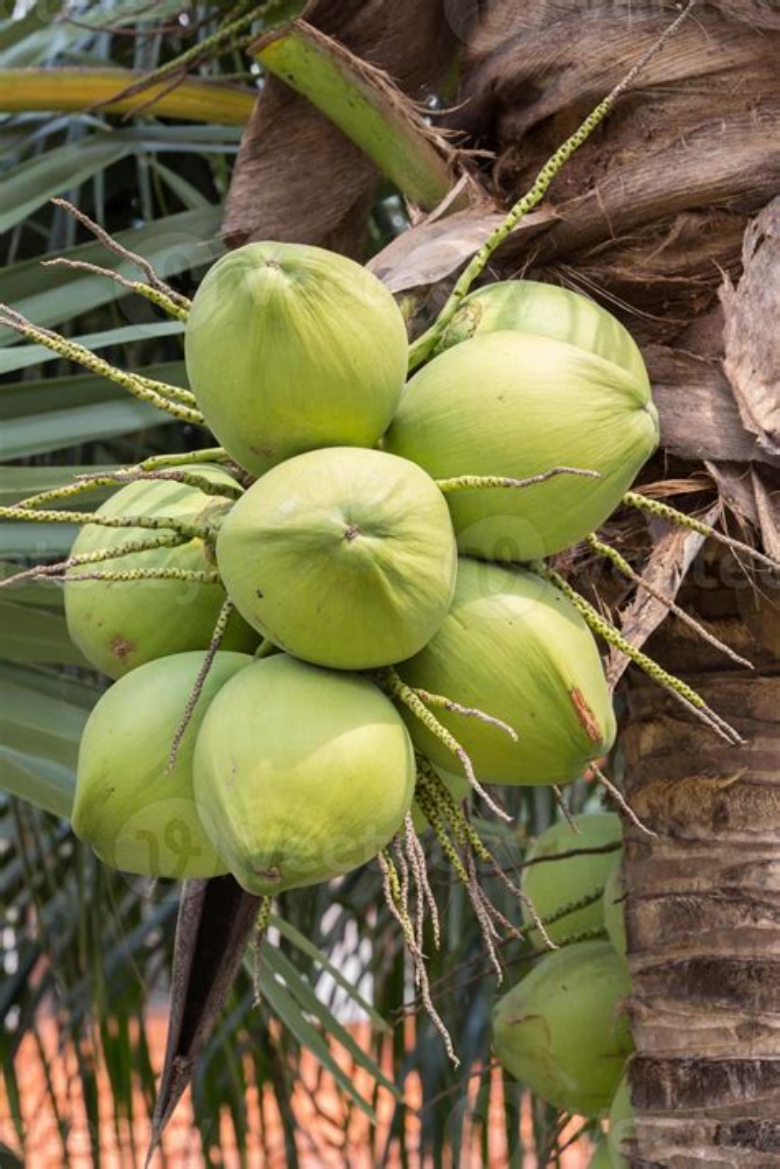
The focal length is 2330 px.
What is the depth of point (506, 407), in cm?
179.2
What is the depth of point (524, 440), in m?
1.791
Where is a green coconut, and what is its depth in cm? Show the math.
Position in the image: (525, 437)
Opposite edges: (394, 420), (650, 453)
Size in the image = sqrt((650 - 394)^2 + (453 - 420)^2) = 258 px
Physical size ≈ 20.1 cm
Depth = focal length * physical size / size in the image = 2330 * 20.1 / 258 = 181.5 cm
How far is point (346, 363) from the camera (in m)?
1.756
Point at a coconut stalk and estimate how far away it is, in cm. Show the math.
Position in the image: (364, 111)
Opposite edges: (275, 30), (464, 201)
Size in the image = sqrt((464 - 275)^2 + (201 - 30)^2) = 255 px
Physical size ≈ 24.9 cm
Depth = focal length * physical size / size in the image = 2330 * 24.9 / 255 = 227.5 cm
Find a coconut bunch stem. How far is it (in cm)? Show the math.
Position in the image: (642, 659)
Opposite edges: (533, 565), (741, 745)
Size in the image = sqrt((741 - 533)^2 + (745 - 565)^2) = 275 px
Physical size ≈ 22.0 cm
Depth = focal length * physical size / size in the image = 2330 * 22.0 / 275 = 186.4 cm
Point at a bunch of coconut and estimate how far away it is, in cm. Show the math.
Position in the image: (348, 570)
Opposite edges: (150, 871), (535, 284)
Size in the image = sqrt((535 - 150)^2 + (871 - 284)^2) = 702 px
Physical size ≈ 53.8 cm
Depth = focal length * physical size / size in the image = 2330 * 53.8 / 702 = 178.6 cm
